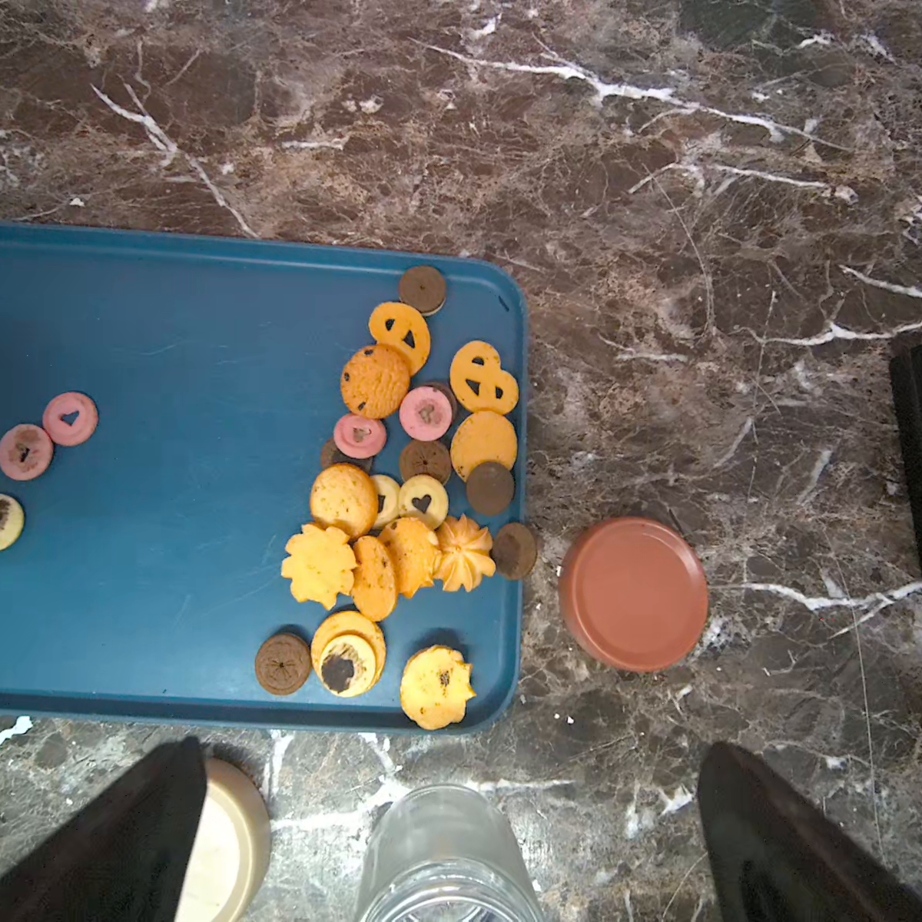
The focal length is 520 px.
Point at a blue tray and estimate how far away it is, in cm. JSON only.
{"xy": [166, 336], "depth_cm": 32.6}
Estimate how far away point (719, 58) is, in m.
0.394
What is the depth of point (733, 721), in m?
0.304
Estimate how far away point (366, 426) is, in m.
0.311
